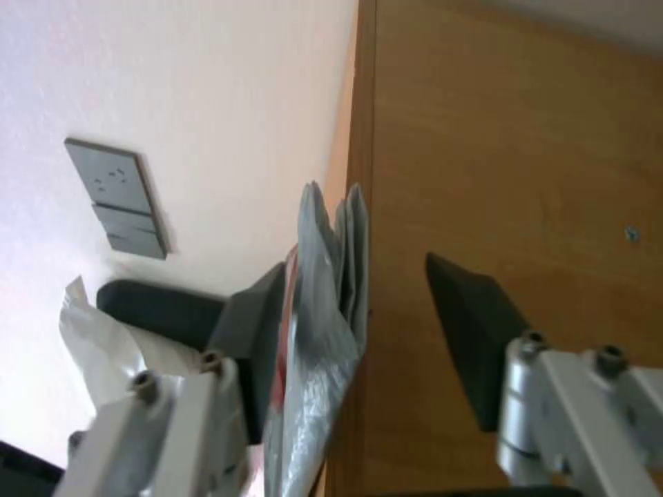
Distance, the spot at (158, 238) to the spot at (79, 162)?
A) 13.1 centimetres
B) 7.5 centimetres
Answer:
A
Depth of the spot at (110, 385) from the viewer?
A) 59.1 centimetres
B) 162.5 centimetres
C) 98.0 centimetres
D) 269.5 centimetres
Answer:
A
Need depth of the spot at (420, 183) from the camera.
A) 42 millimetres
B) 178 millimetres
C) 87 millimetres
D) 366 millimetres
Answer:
B
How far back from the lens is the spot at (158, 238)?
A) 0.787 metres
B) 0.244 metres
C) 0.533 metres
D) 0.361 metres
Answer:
C
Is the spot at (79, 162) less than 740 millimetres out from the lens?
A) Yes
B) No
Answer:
A
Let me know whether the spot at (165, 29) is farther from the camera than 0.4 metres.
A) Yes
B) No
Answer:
B
